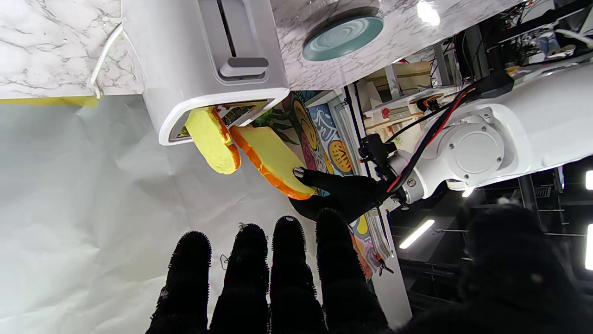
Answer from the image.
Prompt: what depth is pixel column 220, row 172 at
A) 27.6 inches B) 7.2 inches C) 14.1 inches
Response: C

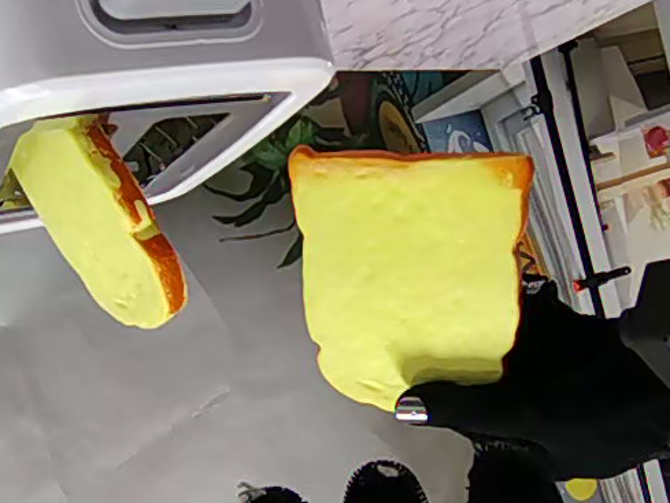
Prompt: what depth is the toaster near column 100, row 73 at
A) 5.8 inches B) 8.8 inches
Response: B

